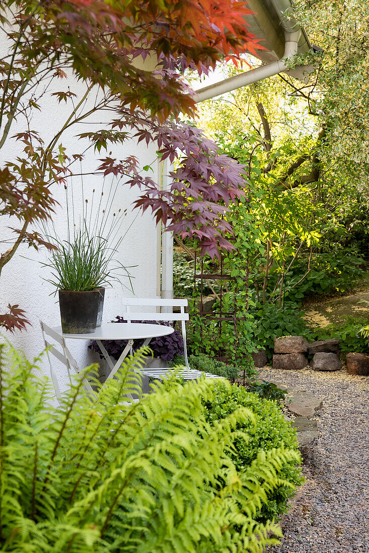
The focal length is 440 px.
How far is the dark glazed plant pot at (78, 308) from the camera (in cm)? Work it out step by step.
Endpoints: (59, 308), (103, 308)
Physical size ≈ 23.5 cm
Size in pixels = 103 - 59 = 44 px
Distance = focal length · physical size / size in pixels = 440 · 23.5 / 44 = 235.0 cm
